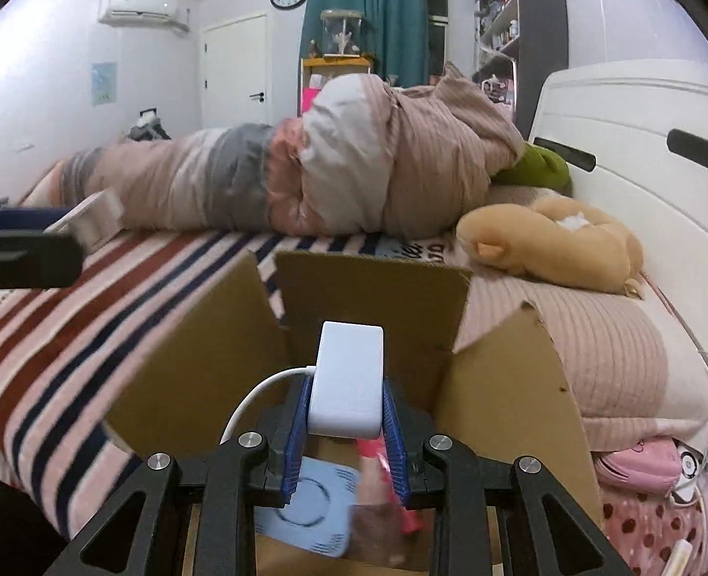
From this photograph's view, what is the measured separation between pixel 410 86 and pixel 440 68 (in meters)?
0.393

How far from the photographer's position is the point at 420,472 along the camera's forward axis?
6.7cm

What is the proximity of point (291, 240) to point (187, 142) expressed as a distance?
0.372 metres

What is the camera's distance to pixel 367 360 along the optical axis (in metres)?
0.118

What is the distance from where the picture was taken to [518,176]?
635mm

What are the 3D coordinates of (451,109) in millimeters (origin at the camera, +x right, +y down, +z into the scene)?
(206, -375, 531)

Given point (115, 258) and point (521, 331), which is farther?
point (115, 258)

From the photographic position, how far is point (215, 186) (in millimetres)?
578

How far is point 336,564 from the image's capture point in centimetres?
9.3

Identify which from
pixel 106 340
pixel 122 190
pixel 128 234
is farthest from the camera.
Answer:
pixel 128 234

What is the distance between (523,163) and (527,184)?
5.8cm

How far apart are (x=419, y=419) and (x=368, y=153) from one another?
0.492 m

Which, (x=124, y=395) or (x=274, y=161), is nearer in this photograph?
(x=124, y=395)

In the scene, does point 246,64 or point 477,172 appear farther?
point 246,64

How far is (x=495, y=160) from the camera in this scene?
20.96 inches

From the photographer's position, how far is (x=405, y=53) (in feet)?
6.920

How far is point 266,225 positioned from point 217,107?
3.158 meters

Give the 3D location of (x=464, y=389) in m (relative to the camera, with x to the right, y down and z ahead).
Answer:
(0.071, 0.064, 0.178)

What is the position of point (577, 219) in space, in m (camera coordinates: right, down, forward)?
(0.381, -0.123, 0.405)

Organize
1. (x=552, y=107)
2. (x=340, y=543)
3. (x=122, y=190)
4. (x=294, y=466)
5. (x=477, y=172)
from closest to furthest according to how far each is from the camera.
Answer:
(x=294, y=466), (x=340, y=543), (x=477, y=172), (x=122, y=190), (x=552, y=107)

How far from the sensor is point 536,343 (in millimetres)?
149

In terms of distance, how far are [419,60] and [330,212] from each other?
2508 mm

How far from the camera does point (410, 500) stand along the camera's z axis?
62 mm
